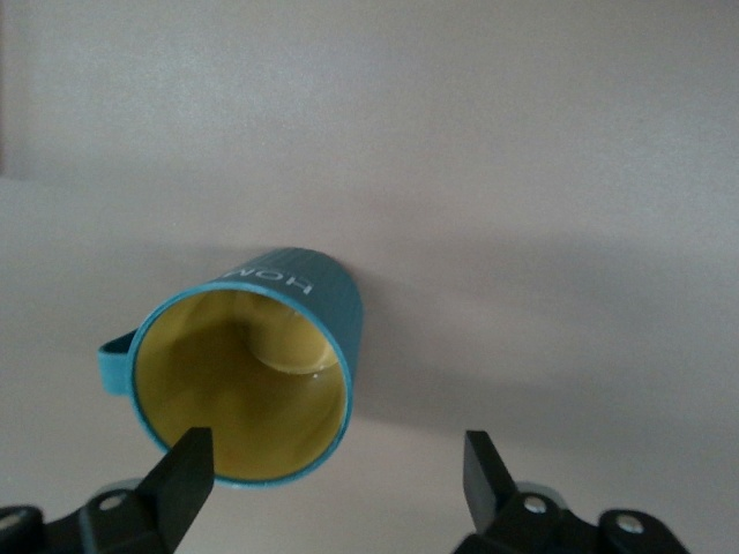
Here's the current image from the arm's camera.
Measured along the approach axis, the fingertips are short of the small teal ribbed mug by 3.4 in.
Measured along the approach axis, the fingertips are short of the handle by 0.7 in.
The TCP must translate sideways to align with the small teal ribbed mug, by 2.3 in left.
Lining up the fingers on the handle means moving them 3.7 in left and 1.1 in up.
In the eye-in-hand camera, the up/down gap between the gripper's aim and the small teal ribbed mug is 0.3 in up.
